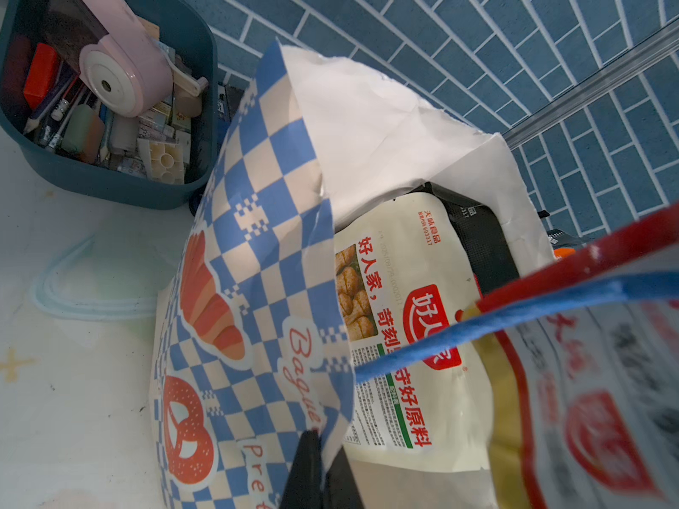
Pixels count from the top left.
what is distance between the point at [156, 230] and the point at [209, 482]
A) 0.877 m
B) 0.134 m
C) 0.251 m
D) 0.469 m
C) 0.251 m
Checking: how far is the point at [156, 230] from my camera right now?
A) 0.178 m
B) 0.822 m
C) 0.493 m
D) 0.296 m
D) 0.296 m
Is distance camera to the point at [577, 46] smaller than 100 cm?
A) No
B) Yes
B) Yes
